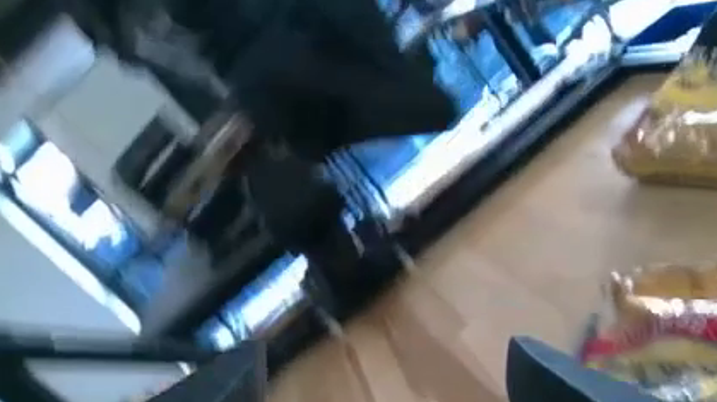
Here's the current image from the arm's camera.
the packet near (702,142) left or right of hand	right
